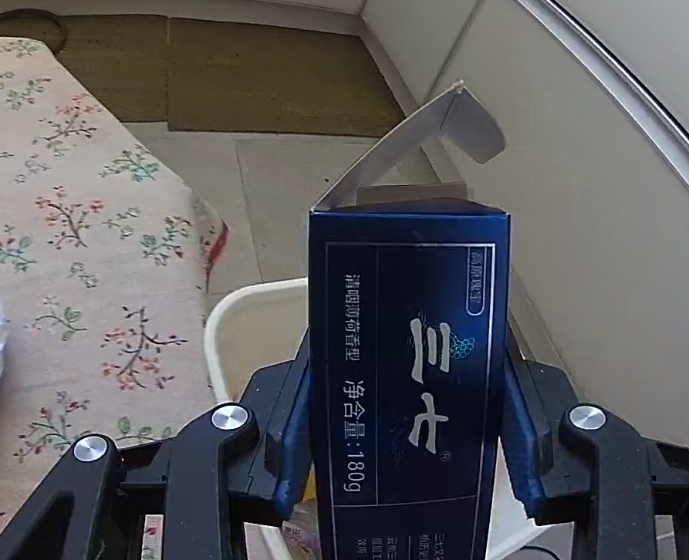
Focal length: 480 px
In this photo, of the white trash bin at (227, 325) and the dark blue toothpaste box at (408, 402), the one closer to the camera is the dark blue toothpaste box.
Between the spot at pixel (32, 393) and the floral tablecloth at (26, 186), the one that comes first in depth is the spot at pixel (32, 393).
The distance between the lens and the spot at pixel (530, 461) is 3 inches.
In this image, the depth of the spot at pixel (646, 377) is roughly 18 inches.
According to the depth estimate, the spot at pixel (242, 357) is 13 inches from the camera.
